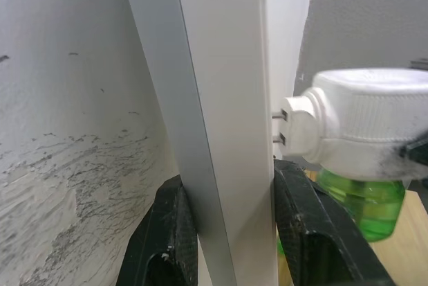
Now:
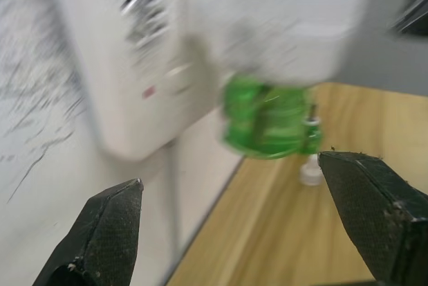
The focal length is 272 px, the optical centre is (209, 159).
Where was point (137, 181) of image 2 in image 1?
moved
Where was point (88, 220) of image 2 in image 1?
on the gripper
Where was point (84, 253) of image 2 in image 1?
on the gripper
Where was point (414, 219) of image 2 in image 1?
on the gripper
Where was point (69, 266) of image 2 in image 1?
on the gripper
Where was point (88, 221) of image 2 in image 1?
on the gripper
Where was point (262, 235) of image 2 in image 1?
out of view
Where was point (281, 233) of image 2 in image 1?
out of view
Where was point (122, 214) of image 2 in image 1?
on the gripper
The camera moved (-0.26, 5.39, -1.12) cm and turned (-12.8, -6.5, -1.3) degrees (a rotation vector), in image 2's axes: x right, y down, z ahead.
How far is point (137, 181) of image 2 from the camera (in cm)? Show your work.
Match in image 1: it moved, so can't triangulate
Estimated depth: about 10.6 cm
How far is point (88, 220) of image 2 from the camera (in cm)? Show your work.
Match in image 1: it moves with the camera, so can't triangulate
Estimated depth: about 7.2 cm
